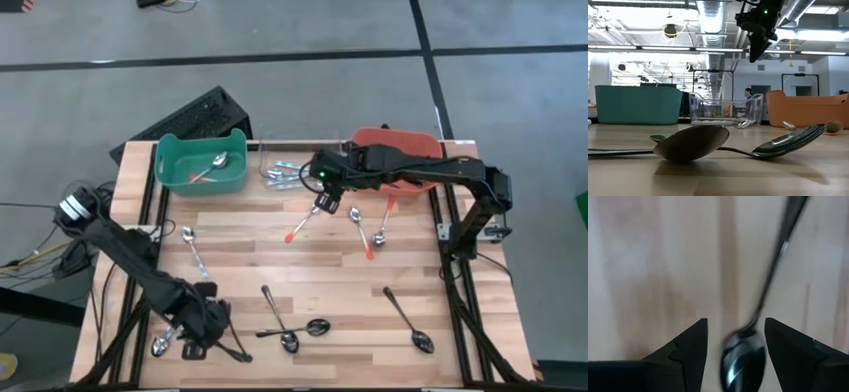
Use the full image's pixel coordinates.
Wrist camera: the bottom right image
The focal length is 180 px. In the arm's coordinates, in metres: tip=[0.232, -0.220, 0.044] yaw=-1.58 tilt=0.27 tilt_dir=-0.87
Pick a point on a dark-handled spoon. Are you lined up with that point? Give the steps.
Dark-handled spoon: at (762, 305)
Where the gripper would land: (722, 309)
Error right in the image: about 0.037 m
Error up in the image: about 0.001 m
Image right, in the arm's axes = (cos(yaw), sin(yaw)) = (cos(-1.58), sin(-1.58)) = (-0.009, -1.000)
Image up, in the arm's axes = (-sin(yaw), cos(yaw)) = (1.000, -0.009)
Move = error right * image right + error up * image up = 0.037 * (-0.009, -1.000) + 0.001 * (1.000, -0.009) = (0.001, -0.037) m
Target = tip + move = (0.232, -0.220) + (0.001, -0.037) = (0.233, -0.257) m
Length of the move = sqrt(0.001^2 + (-0.037)^2) = 0.037 m
Lined up (within 0.02 m)? 0.037 >= 0.02, so no
